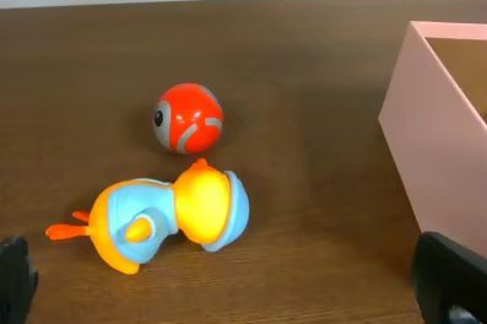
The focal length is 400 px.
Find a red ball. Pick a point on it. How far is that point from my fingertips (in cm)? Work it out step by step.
Where the fingertips would meet: at (223, 256), depth: about 9.5 cm
Red ball: at (189, 112), depth: about 31.1 cm
Ahead = object depth - fingertip depth = 31.1 - 9.5 = 21.6 cm
Right of the fingertips: about -2.9 cm
Down from the fingertips: about -3.6 cm
Total distance = sqrt(ahead^2 + right^2 + down^2) = sqrt(21.6^2 + (-2.9)^2 + (-3.6)^2) = 22.1 cm
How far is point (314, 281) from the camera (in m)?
0.254
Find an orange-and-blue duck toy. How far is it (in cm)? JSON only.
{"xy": [145, 208], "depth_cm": 23.7}
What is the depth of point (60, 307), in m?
0.240
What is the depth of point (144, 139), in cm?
36.1
